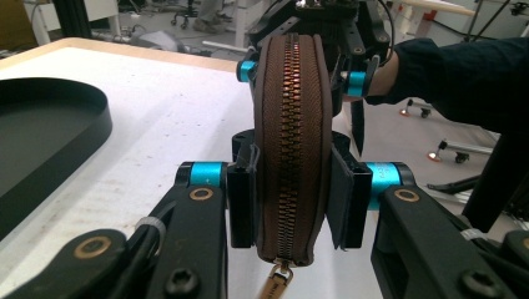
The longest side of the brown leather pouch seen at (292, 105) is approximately 0.088m.
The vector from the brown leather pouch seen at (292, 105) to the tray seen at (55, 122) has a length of 0.326m.
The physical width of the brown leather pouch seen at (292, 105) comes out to 0.022m.
